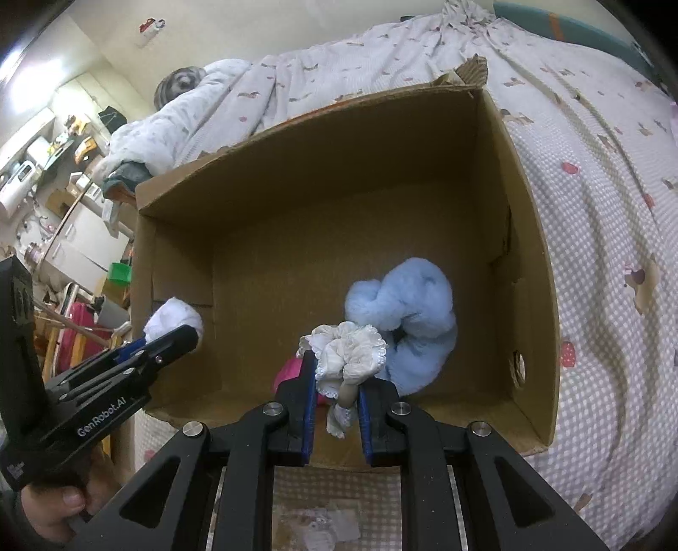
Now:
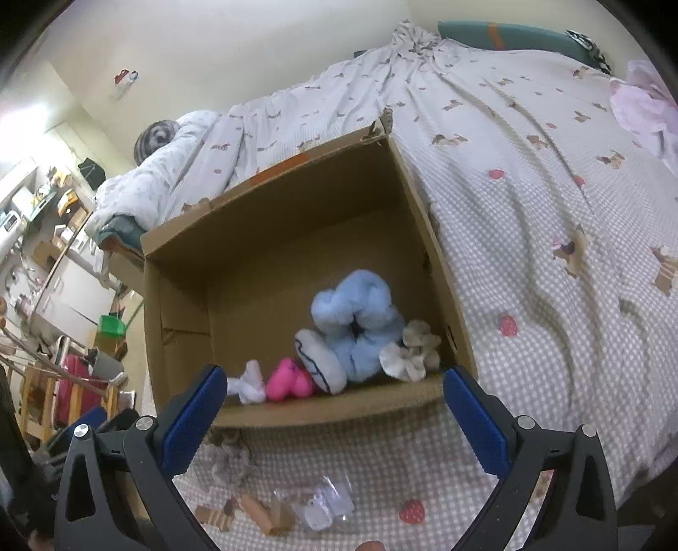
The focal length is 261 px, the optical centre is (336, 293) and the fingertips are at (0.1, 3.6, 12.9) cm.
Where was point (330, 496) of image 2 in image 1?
[336, 521]
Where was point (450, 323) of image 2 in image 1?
[521, 348]
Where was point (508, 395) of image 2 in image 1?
[558, 443]
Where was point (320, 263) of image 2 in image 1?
[359, 237]
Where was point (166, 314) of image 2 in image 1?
[160, 280]
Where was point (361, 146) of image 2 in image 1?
[445, 92]
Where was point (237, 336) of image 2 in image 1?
[245, 314]
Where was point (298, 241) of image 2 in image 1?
[332, 205]
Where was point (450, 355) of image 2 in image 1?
[507, 386]
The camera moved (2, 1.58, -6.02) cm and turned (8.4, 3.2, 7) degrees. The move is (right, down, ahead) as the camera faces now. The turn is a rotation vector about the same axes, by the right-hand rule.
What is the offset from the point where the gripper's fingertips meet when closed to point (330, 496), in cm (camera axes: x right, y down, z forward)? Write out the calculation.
Match in image 1: (336, 521)
Lens distortion: too large to triangulate
Depth by eye ≈ 18.0 cm
Right of the camera ≈ -0.5 cm
Down from the camera ≈ 17.9 cm
From the fingertips = (right, down, depth) − fingertips = (-0.5, 17.9, 18.0) − (0.1, 3.6, 12.9) = (-0.6, 14.3, 5.1) cm
Between the fingers? no
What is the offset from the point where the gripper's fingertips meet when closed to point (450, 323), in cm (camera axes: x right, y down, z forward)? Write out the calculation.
Match in image 1: (521, 348)
Lens distortion: too large to triangulate
Depth by eye ≈ 17.0 cm
Right of the camera ≈ 8.0 cm
Down from the camera ≈ 2.1 cm
From the fingertips = (right, down, depth) − fingertips = (8.0, 2.1, 17.0) − (0.1, 3.6, 12.9) = (7.9, -1.5, 4.1) cm
Between the fingers? no
